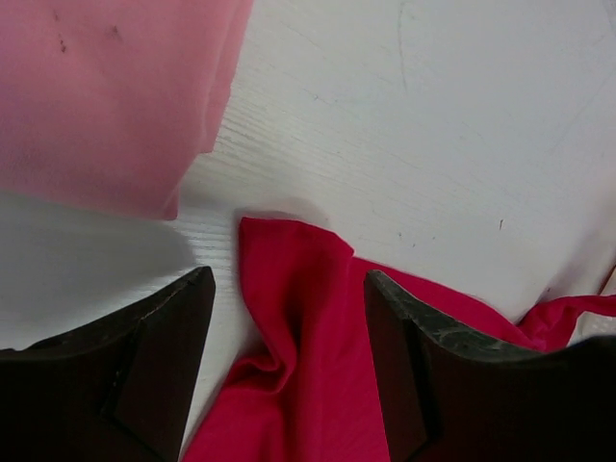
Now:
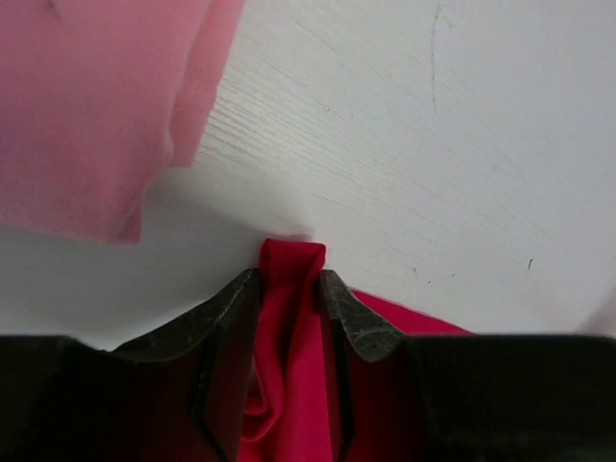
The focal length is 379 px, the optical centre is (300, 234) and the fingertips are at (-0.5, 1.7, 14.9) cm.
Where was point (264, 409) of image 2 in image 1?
[276, 366]
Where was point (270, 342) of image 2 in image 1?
[277, 310]
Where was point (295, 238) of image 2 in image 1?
[297, 213]
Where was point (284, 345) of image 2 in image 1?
[295, 312]
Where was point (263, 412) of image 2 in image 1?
[276, 369]
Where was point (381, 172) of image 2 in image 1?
[365, 149]
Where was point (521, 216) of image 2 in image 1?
[488, 180]
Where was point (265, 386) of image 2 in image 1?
[273, 346]
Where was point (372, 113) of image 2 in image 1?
[353, 97]
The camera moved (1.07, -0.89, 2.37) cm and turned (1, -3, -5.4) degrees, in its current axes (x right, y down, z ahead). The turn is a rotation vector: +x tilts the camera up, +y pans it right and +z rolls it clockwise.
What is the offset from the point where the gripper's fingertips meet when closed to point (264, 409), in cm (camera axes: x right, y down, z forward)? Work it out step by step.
Same point in image 1: (276, 366)
Lens distortion: small
Corrected for the turn = (276, 366) rotated by (-1, 3, 5.4) degrees = (283, 371)
Shift in y = 371 - 409 = -38 px
Pixels from centre = 371 - 234 = 137 px
Depth = (focal length * move down - pixels from centre * move ahead) / shift = (379 * (-0.89) - 137 * 2.37) / (-38) = (-337.31 - 324.69) / (-38) = -662 / (-38) = 17.4 cm
Right of the camera = (x - centre x) * depth / focal length = (264 - 300) * 17.4 / 379 = -1.7 cm
Down from the camera = (y - centre y) * depth / focal length = (409 - 234) * 17.4 / 379 = 8.0 cm
From the fingertips = (right, down, depth) - fingertips = (-1.7, 8.0, 17.4) - (-0.5, 1.7, 14.9) = (-1.2, 6.3, 2.5) cm
Between the fingers? no
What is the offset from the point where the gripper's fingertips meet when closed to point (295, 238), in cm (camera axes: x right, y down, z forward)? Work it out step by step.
Same point in image 1: (297, 213)
Lens distortion: small
Corrected for the turn = (297, 213) rotated by (-1, 3, 5.4) degrees = (319, 220)
Shift in x = 319 - 295 = 24 px
Pixels from centre = 319 - 300 = 19 px
Depth = (focal length * move right - pixels from centre * move ahead) / shift = (379 * 1.07 - 19 * 2.37) / 24 = (405.53 - 45.03) / 24 = 360.5 / 24 = 15.0 cm
Right of the camera = (x - centre x) * depth / focal length = (295 - 300) * 15.0 / 379 = -0.2 cm
Down from the camera = (y - centre y) * depth / focal length = (238 - 234) * 15.0 / 379 = 0.2 cm
From the fingertips = (right, down, depth) - fingertips = (-0.2, 0.2, 15.0) - (-0.5, 1.7, 14.9) = (0.3, -1.5, 0.1) cm
Between the fingers? maybe
